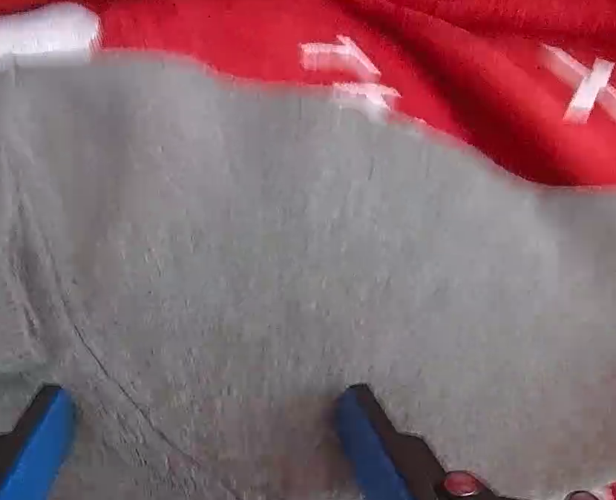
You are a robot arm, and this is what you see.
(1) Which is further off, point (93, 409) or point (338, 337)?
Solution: Point (338, 337)
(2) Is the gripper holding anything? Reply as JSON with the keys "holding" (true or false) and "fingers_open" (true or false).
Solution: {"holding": false, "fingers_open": true}
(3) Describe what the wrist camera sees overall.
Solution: A large piece of grey fabric fills most of the view, lying against red cloth with white markings along the top. Two gripper fingers, blue and black, reach in from the bottom edge.
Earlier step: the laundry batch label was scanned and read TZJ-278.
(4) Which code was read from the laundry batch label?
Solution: The laundry batch label read TZJ-278.
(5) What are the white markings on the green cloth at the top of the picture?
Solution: The cloth at the top is red, not green, and its white markings look like crosses and other short strokes.
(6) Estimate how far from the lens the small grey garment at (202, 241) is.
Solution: ~12.9 centimetres
